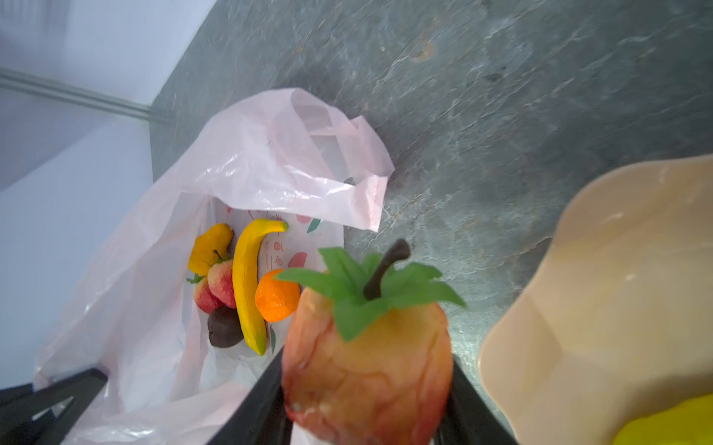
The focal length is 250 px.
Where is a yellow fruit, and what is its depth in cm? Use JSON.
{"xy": [210, 246], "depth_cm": 41.4}
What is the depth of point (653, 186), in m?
0.110
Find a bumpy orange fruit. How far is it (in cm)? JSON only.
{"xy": [277, 294], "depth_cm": 31.2}
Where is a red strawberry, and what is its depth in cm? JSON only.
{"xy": [367, 366], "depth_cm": 6.3}
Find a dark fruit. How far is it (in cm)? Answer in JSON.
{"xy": [223, 328], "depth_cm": 37.7}
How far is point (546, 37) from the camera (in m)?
0.168
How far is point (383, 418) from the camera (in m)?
0.060
